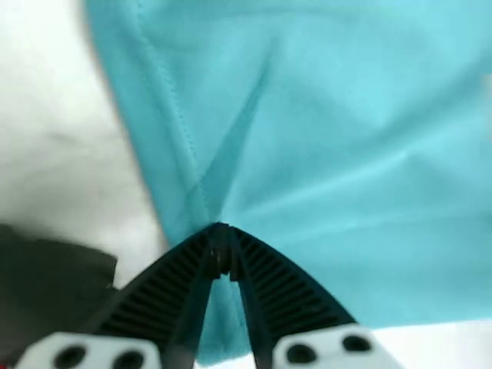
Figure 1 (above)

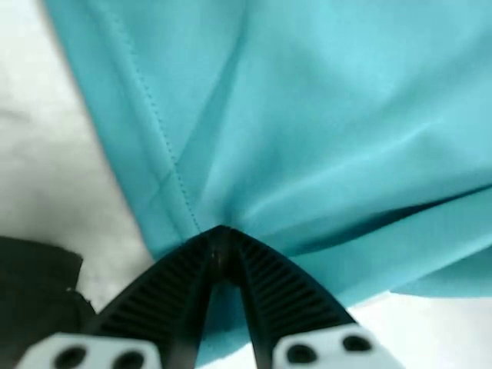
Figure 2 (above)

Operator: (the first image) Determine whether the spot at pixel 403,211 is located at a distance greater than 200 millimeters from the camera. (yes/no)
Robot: No.
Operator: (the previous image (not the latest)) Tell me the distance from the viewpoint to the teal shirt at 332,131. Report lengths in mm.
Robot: I'd estimate 131 millimeters.
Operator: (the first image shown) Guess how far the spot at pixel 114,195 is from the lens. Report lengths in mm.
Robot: About 134 millimeters from the camera.
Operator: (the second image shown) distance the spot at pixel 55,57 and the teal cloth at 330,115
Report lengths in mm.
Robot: Estimated: 80 millimeters.
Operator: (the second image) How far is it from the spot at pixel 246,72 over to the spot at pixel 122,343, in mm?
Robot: About 76 millimeters, straight-line.
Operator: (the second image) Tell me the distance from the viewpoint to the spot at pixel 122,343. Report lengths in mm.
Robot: It's roughly 71 millimeters from the lens.
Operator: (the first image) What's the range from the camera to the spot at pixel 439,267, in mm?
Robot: Close to 157 millimeters.
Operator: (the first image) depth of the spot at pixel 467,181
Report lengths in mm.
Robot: The spot at pixel 467,181 sits about 144 millimeters away.
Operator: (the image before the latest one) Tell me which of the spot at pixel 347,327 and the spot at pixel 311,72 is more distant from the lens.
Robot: The spot at pixel 311,72, I'd say.
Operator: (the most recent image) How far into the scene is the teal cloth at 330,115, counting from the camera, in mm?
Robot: About 109 millimeters.
